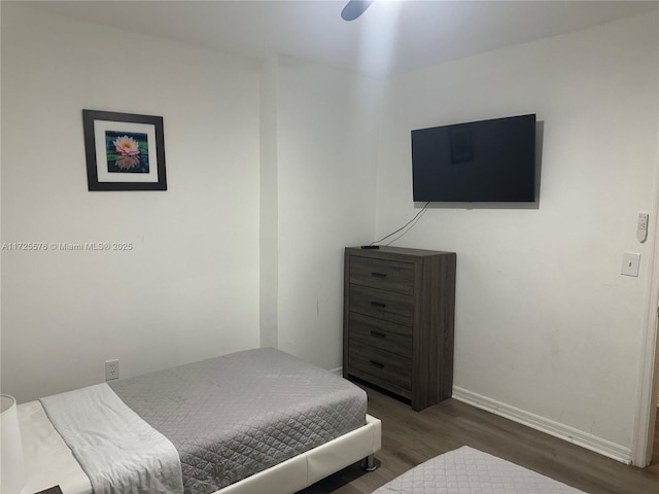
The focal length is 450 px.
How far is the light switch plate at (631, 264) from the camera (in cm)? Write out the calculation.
Opposite edges: (631, 252), (629, 276)
Actual span: about 13.4 cm
Span in pixels = sqrt((631 - 629)^2 + (276 - 252)^2) = 24 px
Distance = focal length * actual span / span in pixels = 450 * 13.4 / 24 = 251.2 cm
